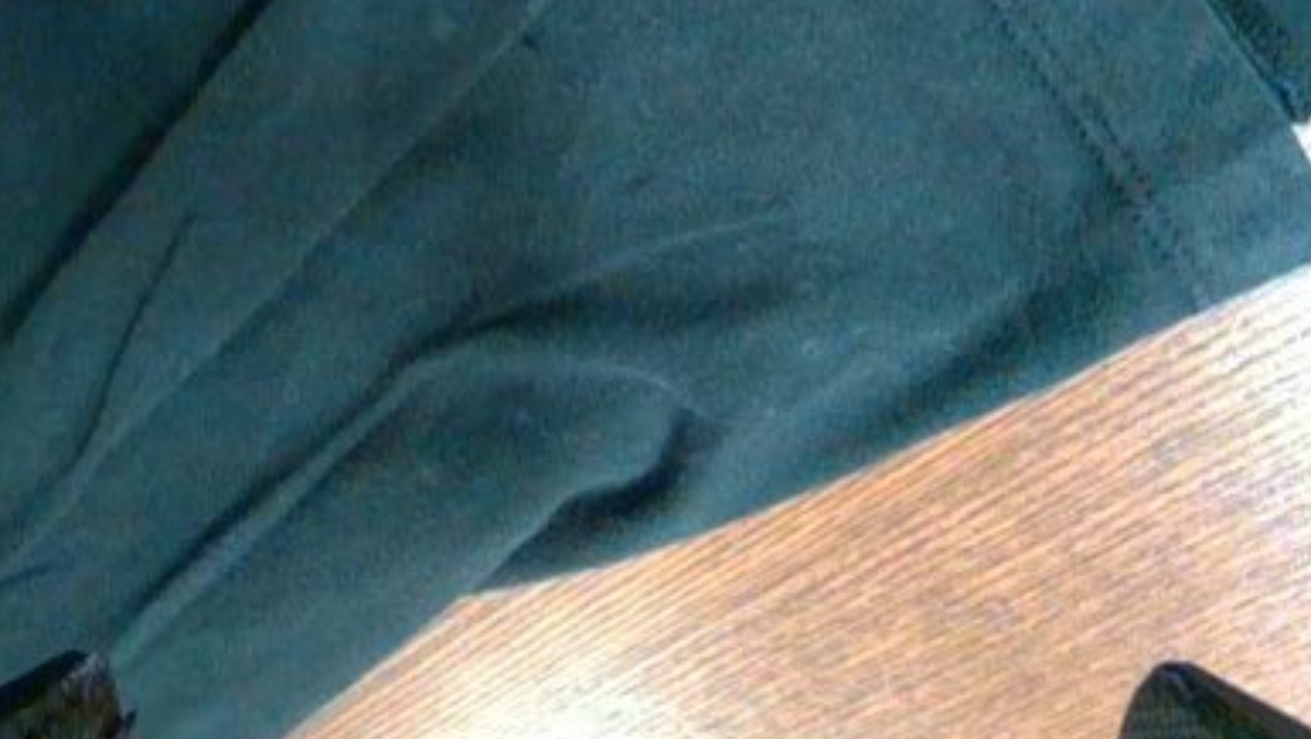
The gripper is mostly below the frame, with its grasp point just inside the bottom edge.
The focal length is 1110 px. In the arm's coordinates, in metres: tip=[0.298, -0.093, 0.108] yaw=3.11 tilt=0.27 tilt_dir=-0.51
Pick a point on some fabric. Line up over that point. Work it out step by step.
Fabric: at (342, 144)
Spot straight below the gripper: (777, 311)
Gap right in the picture ≈ -0.087 m
Gap up in the picture ≈ 0.026 m
Picture right, in the arm's axes = (cos(yaw), sin(yaw)) = (cos(3.11), sin(3.11)) = (-1.000, 0.032)
Picture up, in the arm's axes = (-sin(yaw), cos(yaw)) = (-0.032, -1.000)
Move = gap right · picture right + gap up · picture up = -0.087 · (-1.000, 0.032) + 0.026 · (-0.032, -1.000) = (0.086, -0.029) m
Goal = tip + move = (0.298, -0.093) + (0.086, -0.029) = (0.384, -0.122) m
Distance to move = √(0.086² + (-0.029)²) = 0.091 m
Already lined up (within 0.02 m)? 0.091 ≥ 0.02, so no
